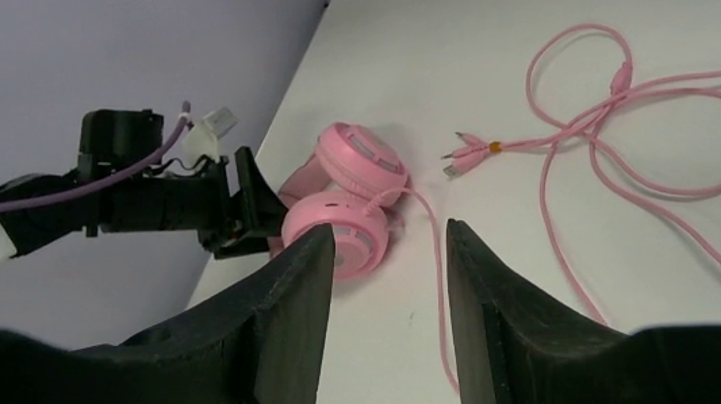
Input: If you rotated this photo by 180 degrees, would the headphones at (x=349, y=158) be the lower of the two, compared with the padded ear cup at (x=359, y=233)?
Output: Yes
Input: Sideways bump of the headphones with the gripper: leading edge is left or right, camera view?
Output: Left
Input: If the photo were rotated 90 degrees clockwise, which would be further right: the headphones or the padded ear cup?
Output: The headphones
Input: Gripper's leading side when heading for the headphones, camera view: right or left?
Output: Left
